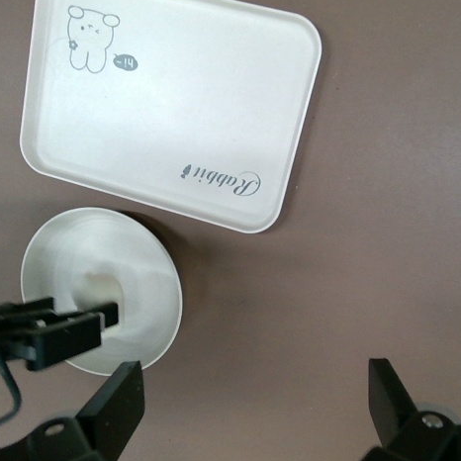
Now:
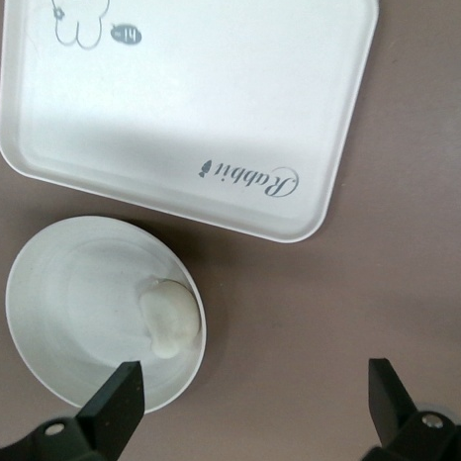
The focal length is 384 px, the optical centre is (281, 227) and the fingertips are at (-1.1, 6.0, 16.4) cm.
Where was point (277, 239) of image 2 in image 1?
[242, 230]
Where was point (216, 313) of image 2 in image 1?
[192, 293]
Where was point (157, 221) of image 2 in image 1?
[146, 213]
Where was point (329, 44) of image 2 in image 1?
[285, 73]
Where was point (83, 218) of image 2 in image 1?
[86, 209]
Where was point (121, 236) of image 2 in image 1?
[116, 225]
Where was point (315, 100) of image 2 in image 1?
[273, 118]
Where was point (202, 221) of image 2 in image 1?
[182, 214]
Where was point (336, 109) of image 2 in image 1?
[291, 125]
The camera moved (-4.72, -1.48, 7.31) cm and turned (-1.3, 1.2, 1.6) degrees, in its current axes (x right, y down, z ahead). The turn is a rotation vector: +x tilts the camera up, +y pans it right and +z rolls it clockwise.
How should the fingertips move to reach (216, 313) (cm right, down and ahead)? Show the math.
Same point in image 1: (192, 293)
Lens distortion: small
With the camera's turn undone = (192, 293) rotated by (1.3, -1.2, -1.6) degrees = (186, 287)
Disparity in x = 186 - 216 = -30 px
Pixels from centre = 186 - 281 = -95 px
Depth = (focal length * move right - pixels from centre * move ahead) / disparity = (384 * (-4.72) - (-95) * 7.31) / (-30) = (-1812.48 - (-694.45)) / (-30) = -1118.03 / (-30) = 37.3 cm
Right of the camera = (x - centre x) * depth / focal length = (216 - 281) * 37.3 / 384 = -6.3 cm
Down from the camera = (y - centre y) * depth / focal length = (313 - 227) * 37.3 / 384 = 8.4 cm
From the fingertips = (right, down, depth) - fingertips = (-6.3, 8.4, 37.3) - (-1.1, 6.0, 16.4) = (-5.2, 2.4, 20.9) cm
Between the fingers? no
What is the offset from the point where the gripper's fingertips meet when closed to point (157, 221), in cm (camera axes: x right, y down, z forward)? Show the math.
Same point in image 1: (146, 213)
Lens distortion: small
With the camera's turn undone = (146, 213) rotated by (1.3, -1.2, -1.6) degrees = (136, 208)
Disparity in x = 136 - 157 = -21 px
Pixels from centre = 136 - 281 = -145 px
Depth = (focal length * move right - pixels from centre * move ahead) / disparity = (384 * (-4.72) - (-145) * 7.31) / (-21) = (-1812.48 - (-1059.95)) / (-21) = -752.53 / (-21) = 35.8 cm
Right of the camera = (x - centre x) * depth / focal length = (157 - 281) * 35.8 / 384 = -11.6 cm
Down from the camera = (y - centre y) * depth / focal length = (221 - 227) * 35.8 / 384 = -0.6 cm
From the fingertips = (right, down, depth) - fingertips = (-11.6, -0.6, 35.8) - (-1.1, 6.0, 16.4) = (-10.5, -6.6, 19.4) cm
Between the fingers? no
